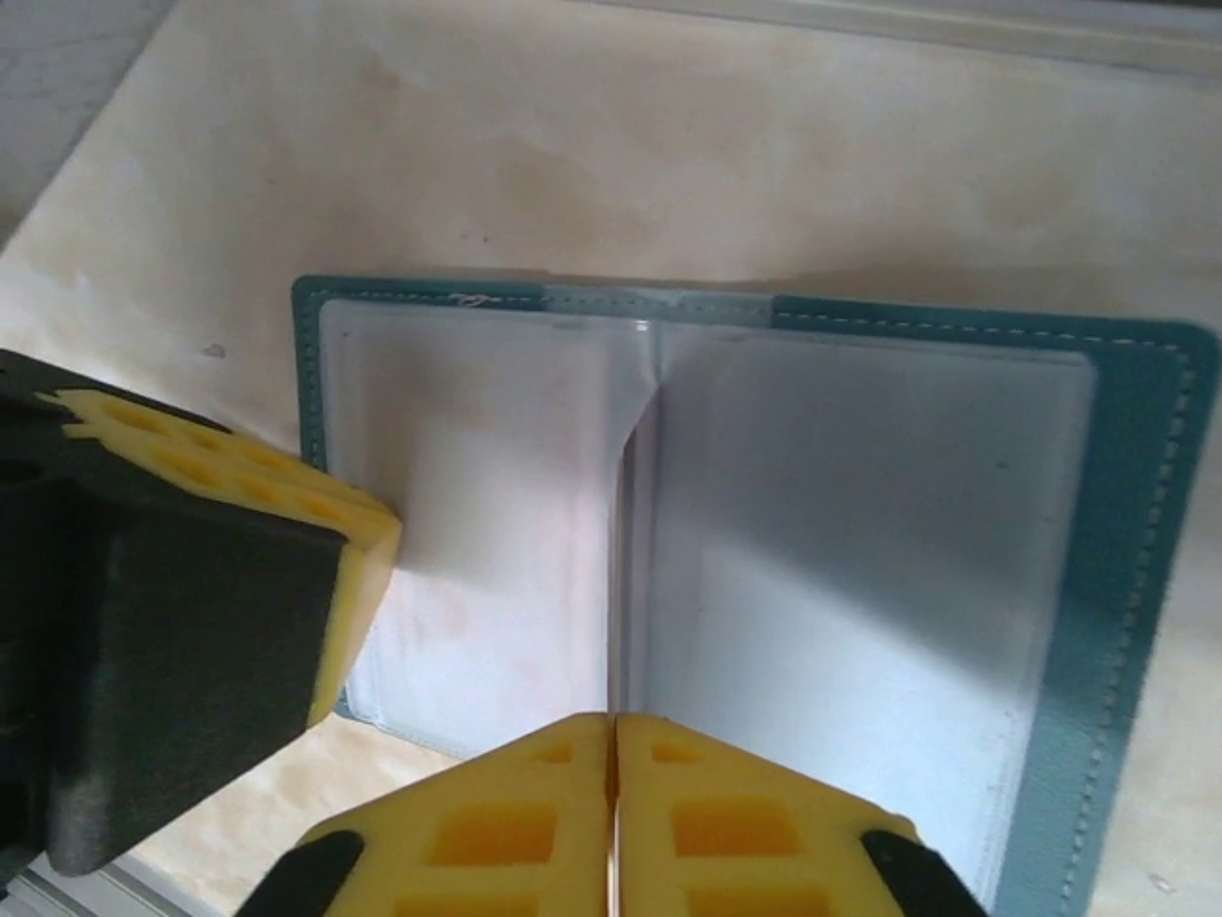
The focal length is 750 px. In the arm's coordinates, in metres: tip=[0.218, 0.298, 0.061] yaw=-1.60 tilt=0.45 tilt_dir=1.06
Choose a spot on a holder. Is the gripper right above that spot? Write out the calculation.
Holder: pixel (1148, 575)
Where the gripper would land: (722, 595)
Error right in the image ≈ 0.066 m
Error up in the image ≈ 0.014 m
Image right, in the arm's axes = (cos(yaw), sin(yaw)) = (cos(-1.60), sin(-1.60)) = (-0.029, -1.000)
Image up, in the arm's axes = (-sin(yaw), cos(yaw)) = (1.000, -0.029)
Move = error right · image right + error up · image up = 0.066 · (-0.029, -1.000) + 0.014 · (1.000, -0.029) = (0.012, -0.066) m
Goal = tip + move = (0.218, 0.298) + (0.012, -0.066) = (0.230, 0.232) m
Distance to move = √(0.012² + (-0.066)²) = 0.067 m
Lined up (within 0.02 m)? 0.067 ≥ 0.02, so no
